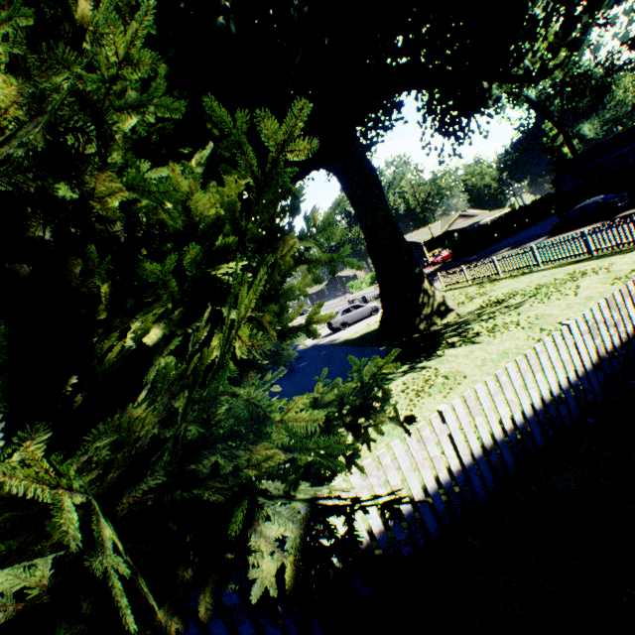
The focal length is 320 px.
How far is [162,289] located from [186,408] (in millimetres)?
944

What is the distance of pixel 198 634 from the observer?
3.23 meters

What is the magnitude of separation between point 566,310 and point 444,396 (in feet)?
18.2

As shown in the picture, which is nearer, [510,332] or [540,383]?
[540,383]

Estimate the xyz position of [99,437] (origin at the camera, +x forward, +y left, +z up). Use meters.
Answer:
(1.46, 1.00, -0.55)

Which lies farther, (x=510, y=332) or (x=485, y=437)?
(x=510, y=332)

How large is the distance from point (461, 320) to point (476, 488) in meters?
10.5

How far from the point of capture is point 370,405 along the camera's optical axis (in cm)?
320

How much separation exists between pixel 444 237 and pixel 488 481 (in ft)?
188

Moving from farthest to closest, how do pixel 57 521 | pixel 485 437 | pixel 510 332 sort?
pixel 510 332 → pixel 485 437 → pixel 57 521

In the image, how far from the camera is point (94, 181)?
175cm

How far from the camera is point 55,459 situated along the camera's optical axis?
128 cm

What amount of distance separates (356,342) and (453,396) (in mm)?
11321

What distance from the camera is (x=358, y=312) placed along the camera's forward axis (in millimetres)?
26344

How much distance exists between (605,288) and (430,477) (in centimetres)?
1041

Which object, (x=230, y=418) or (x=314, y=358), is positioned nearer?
(x=230, y=418)

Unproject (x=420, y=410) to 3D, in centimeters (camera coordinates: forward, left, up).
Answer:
(784, -253, -229)

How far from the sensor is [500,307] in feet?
43.8

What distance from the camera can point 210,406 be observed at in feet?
4.88

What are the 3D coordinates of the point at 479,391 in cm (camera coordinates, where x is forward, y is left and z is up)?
(459, -235, -107)

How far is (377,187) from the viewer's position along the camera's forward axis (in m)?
14.9

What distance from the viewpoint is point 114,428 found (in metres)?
1.53

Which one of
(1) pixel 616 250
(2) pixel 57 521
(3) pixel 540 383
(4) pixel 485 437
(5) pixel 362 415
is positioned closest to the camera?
(2) pixel 57 521
